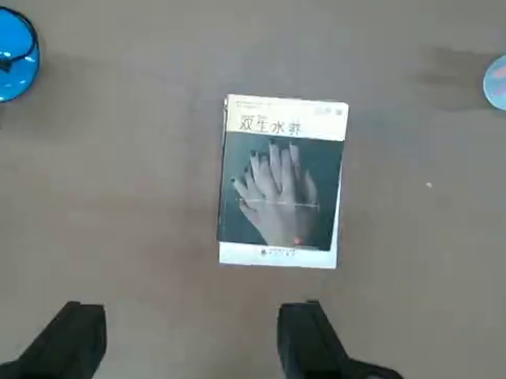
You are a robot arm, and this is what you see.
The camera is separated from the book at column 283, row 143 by 56.8 centimeters.
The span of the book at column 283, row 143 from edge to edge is 16.8 centimeters.
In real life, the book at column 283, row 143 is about 24.2 centimeters long.
